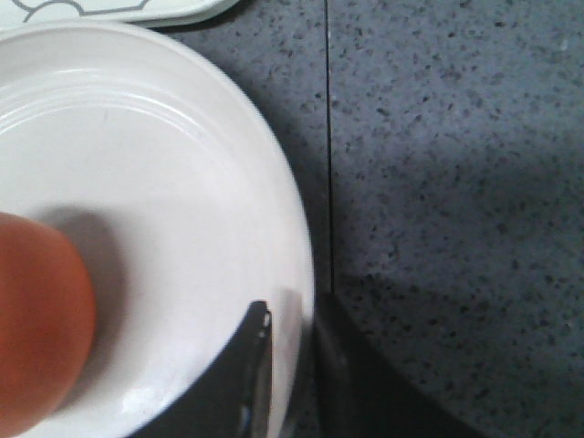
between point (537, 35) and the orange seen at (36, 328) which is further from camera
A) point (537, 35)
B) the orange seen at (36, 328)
A
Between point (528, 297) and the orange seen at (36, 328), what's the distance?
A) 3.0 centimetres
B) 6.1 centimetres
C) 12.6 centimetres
C
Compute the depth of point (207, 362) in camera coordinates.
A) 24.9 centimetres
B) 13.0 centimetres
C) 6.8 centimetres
B
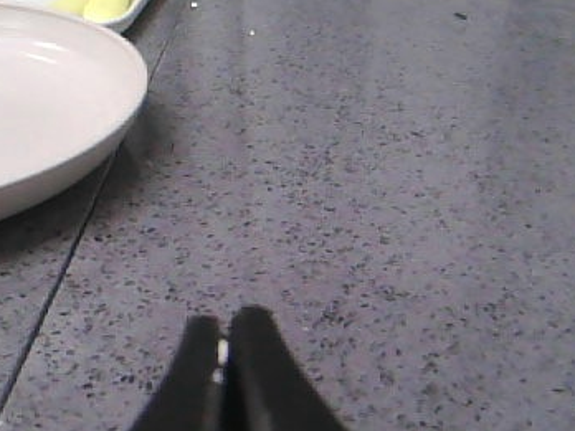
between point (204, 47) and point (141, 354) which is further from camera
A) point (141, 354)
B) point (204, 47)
B
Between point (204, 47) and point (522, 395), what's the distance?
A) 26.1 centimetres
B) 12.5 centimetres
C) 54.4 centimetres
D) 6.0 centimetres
A
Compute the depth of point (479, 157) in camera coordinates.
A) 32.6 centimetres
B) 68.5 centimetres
A
